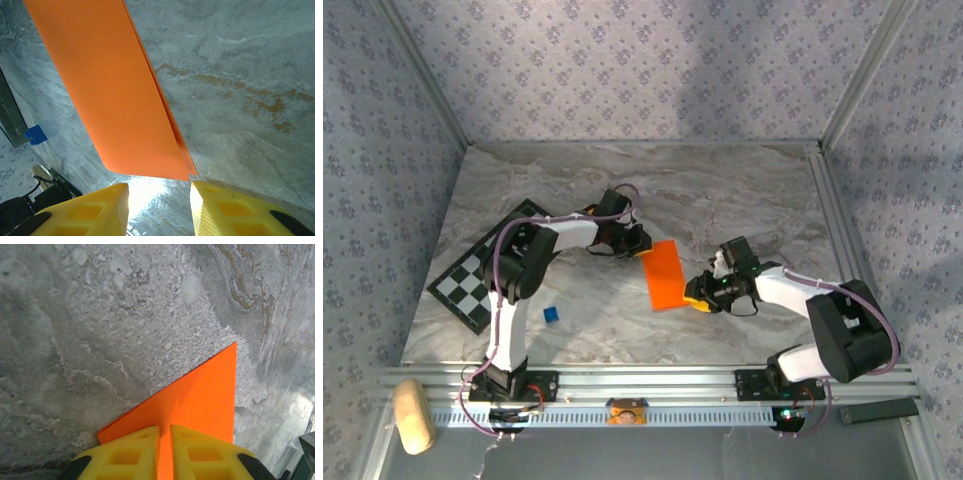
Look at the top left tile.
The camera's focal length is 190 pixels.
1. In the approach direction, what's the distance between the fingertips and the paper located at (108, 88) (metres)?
0.044m
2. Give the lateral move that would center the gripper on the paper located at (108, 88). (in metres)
0.031m to the left
